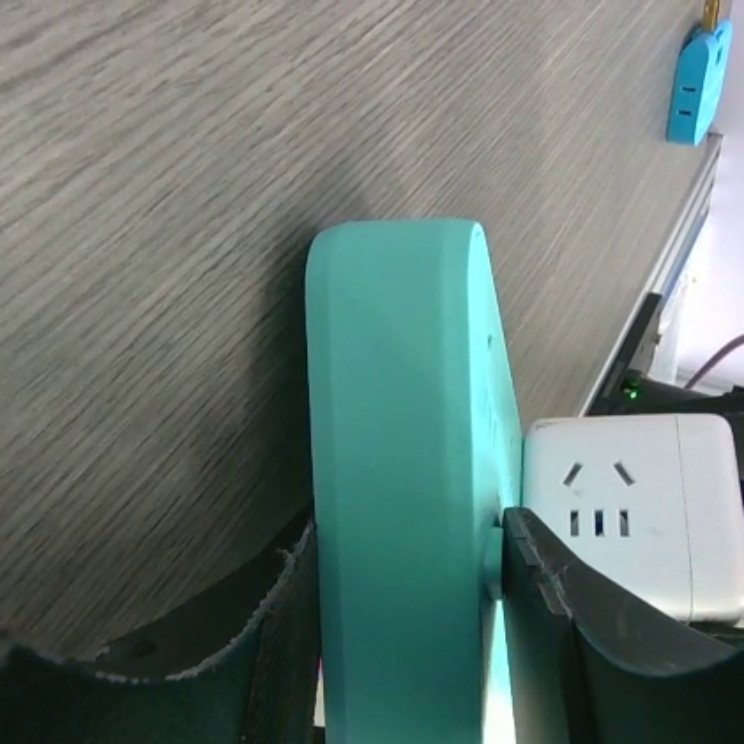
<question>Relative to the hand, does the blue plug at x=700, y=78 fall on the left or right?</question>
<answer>right</answer>
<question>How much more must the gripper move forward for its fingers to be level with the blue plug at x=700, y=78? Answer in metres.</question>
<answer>~0.295 metres</answer>
